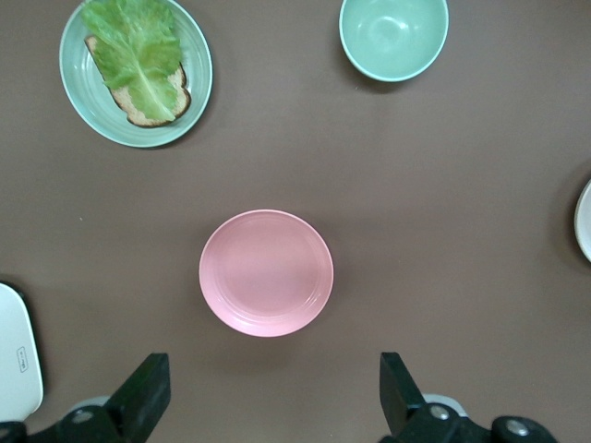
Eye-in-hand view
Say whether the pink plate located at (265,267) is less than 0.7 m from the pincer tips.
A) Yes B) No
A
